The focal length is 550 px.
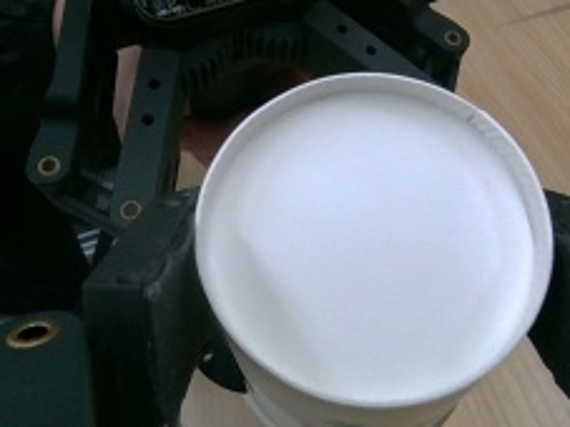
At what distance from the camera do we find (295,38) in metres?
0.15

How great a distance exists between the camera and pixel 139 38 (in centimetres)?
15.2

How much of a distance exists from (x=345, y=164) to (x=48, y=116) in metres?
0.09

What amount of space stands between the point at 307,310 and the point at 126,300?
0.084 feet

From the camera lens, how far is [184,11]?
0.466 feet

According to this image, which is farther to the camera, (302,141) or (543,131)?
(543,131)

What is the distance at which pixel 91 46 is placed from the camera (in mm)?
143

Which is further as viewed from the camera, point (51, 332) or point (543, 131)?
point (543, 131)

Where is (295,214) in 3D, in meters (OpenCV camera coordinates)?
(0.002, 0.000, 0.086)

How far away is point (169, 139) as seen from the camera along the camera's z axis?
5.50 inches

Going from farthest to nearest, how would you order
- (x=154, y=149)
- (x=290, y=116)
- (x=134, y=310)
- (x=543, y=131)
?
(x=543, y=131)
(x=154, y=149)
(x=290, y=116)
(x=134, y=310)

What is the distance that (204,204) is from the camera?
8.3cm

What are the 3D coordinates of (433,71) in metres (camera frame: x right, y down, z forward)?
(0.044, -0.042, 0.157)

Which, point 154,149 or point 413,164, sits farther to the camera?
point 154,149

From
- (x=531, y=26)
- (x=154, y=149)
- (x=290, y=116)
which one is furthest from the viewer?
(x=531, y=26)

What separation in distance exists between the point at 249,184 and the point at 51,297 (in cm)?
30.8

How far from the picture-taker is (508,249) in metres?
0.08

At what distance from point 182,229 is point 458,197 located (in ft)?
0.14

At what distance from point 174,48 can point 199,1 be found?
0.01m

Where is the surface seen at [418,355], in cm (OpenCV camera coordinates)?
(1.9, 2.0, 7.6)

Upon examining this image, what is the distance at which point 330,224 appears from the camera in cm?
8.5

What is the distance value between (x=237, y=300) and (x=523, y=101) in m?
0.32

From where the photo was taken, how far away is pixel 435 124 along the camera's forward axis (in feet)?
0.29
